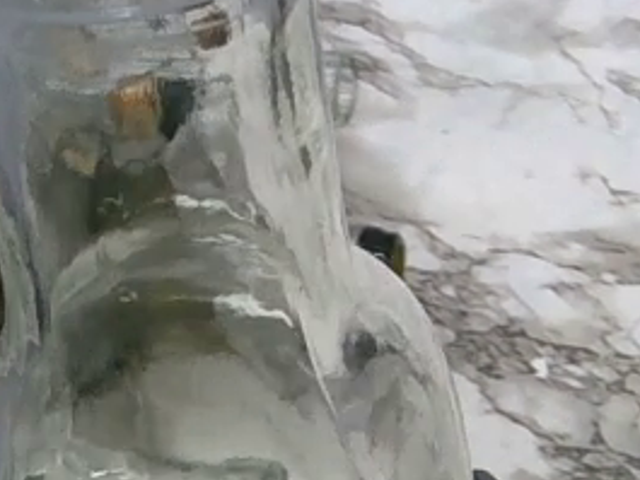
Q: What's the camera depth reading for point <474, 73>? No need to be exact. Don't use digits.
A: forty-nine centimetres
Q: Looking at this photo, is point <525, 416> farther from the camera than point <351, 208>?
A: no
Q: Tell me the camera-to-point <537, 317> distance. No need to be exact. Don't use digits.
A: forty centimetres
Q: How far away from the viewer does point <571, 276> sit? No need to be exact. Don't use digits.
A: forty-one centimetres
